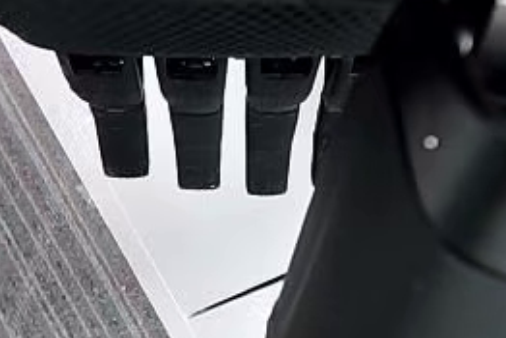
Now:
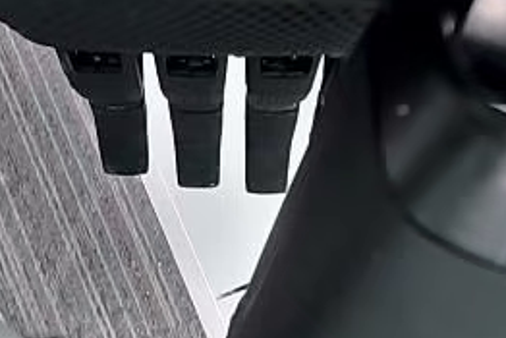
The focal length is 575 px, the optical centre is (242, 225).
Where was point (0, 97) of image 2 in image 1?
out of view
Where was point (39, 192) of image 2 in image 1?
out of view
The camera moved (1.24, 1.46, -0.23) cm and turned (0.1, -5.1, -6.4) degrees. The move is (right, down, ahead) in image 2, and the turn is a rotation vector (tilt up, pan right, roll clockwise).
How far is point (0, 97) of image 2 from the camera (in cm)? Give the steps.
In image 1: out of view, so can't triangulate
Depth by eye ≈ 61.6 cm
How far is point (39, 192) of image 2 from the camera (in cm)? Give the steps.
In image 1: out of view, so can't triangulate
Depth by eye ≈ 60.7 cm
